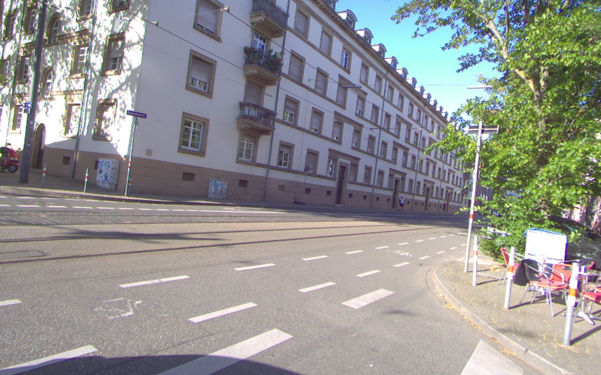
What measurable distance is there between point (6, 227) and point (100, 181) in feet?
36.1

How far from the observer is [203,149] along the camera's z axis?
68.9 ft

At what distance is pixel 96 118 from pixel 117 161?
11.0 ft

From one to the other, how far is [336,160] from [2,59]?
25.9 metres

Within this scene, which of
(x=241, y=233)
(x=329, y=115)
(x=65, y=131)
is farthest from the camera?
(x=329, y=115)

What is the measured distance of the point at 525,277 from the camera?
19.7 ft

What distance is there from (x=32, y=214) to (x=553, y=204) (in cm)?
1288

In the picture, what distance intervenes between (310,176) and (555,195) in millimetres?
23200

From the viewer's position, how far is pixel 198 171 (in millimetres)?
20900

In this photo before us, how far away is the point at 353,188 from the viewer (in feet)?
120

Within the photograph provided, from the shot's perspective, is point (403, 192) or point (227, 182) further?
point (403, 192)

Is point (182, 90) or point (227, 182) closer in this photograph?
point (182, 90)

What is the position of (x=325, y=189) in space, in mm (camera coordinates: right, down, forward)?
(2200, 169, 32146)

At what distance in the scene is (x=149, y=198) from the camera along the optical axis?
17.1m

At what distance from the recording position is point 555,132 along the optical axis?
26.9ft

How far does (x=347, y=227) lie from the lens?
1626cm

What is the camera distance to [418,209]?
54612mm

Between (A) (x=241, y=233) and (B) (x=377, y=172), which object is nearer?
(A) (x=241, y=233)

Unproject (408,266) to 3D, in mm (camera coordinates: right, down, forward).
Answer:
(2715, 1903, 9155)

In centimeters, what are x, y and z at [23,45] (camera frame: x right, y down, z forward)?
(-1812, -893, 2525)

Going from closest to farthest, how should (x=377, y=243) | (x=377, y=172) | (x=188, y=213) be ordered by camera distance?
1. (x=377, y=243)
2. (x=188, y=213)
3. (x=377, y=172)

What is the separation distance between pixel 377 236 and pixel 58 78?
20.3 metres

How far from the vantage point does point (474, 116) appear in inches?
373
